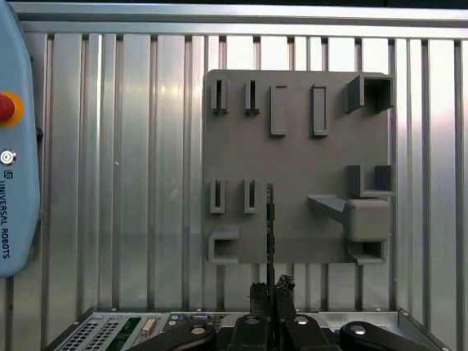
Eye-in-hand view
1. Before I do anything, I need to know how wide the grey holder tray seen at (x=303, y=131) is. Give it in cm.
around 20.0 cm
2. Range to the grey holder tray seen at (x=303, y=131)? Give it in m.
around 0.364 m
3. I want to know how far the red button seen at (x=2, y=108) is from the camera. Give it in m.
around 0.309 m
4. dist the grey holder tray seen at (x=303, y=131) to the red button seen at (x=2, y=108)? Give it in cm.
around 30.5 cm
